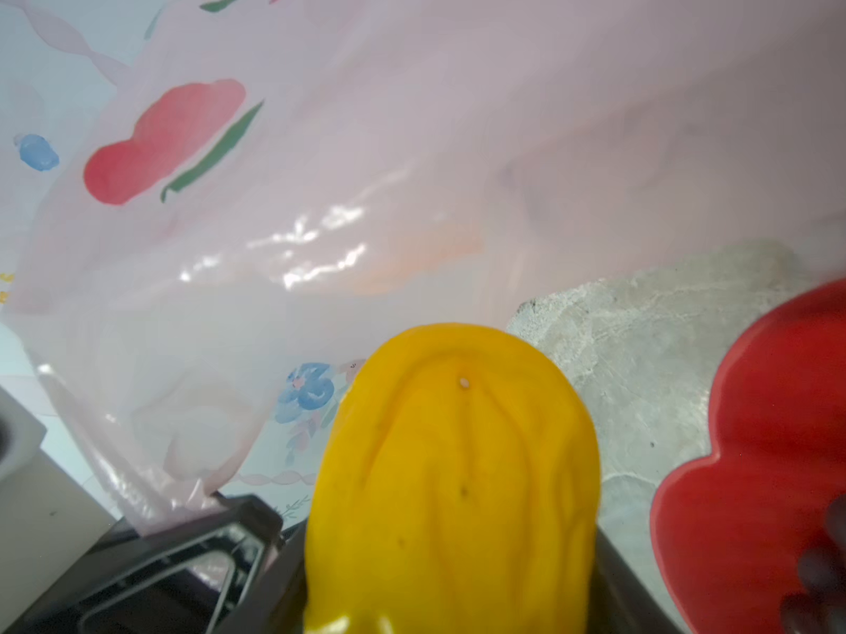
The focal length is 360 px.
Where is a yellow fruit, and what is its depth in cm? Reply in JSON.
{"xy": [452, 527], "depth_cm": 5.9}
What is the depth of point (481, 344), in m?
0.079
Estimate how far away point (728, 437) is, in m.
0.123
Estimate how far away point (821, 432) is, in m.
0.117
